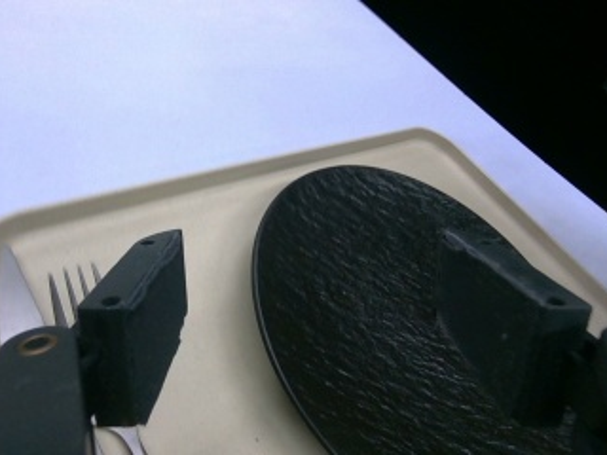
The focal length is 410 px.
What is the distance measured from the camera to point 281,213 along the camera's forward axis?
0.235 metres

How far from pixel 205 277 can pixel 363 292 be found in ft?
0.299

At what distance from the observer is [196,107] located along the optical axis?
0.300m

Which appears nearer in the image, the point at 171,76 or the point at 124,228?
the point at 124,228

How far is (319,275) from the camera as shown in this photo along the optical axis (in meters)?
0.232

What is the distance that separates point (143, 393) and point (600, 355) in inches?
2.94

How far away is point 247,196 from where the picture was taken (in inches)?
10.26

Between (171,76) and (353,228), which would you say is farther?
(171,76)

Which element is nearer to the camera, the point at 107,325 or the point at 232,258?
the point at 107,325

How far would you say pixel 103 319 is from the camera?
2.55 inches

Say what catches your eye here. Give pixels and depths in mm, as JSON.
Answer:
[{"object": "fork", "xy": [69, 289], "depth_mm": 178}]

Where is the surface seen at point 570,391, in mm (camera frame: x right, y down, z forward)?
(44, 27, 71)

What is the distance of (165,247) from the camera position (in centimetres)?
8.8

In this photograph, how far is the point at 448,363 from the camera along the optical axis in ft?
0.772

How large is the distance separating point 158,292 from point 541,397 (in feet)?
0.233

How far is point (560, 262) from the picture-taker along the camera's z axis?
1.133 feet

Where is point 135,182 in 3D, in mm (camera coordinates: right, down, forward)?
(-97, -26, 233)
